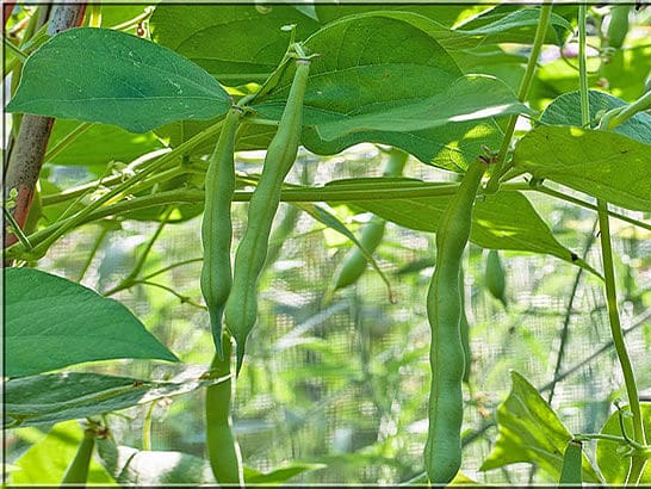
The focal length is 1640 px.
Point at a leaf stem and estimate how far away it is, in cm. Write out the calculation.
Position in the image: (617, 321)
Edge pixels: (597, 199), (640, 443)
Span in pixels = √((640 − 597)² + (443 − 199)²) = 248 px
Real span ≈ 10.7 cm
Distance = focal length × real span ÷ span in pixels = 1640 × 10.7 ÷ 248 = 70.8 cm
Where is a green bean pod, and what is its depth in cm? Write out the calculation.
Position in the image: (448, 333)
Edge pixels: (439, 483), (472, 163)
Span in pixels = √((472 − 439)² + (483 − 163)²) = 322 px
Real span ≈ 12.2 cm
Distance = focal length × real span ÷ span in pixels = 1640 × 12.2 ÷ 322 = 62.1 cm
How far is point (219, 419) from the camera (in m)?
0.91
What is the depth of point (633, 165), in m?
0.59
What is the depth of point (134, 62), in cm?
60.3
